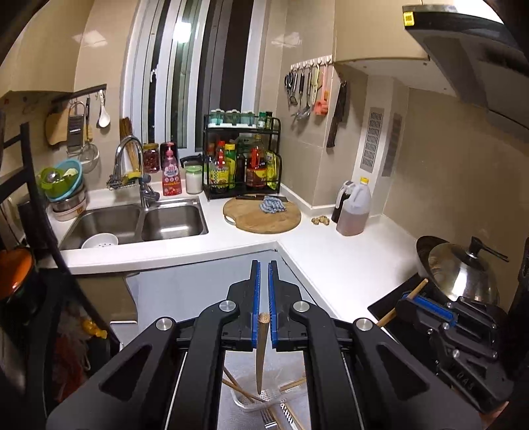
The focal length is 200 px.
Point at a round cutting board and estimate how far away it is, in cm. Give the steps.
Position in the image: (247, 214)
Endpoints: (223, 214), (300, 219)
Apparent span = sqrt((300 - 223)^2 + (219 - 214)^2) = 77 px
True span: about 33.0 cm
Depth = focal length * true span / apparent span = 200 * 33.0 / 77 = 85.7 cm
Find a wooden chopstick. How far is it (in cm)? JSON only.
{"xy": [392, 314], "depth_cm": 13.1}
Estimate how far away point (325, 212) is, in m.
0.919
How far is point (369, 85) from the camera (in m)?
0.689
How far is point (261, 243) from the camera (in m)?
0.723
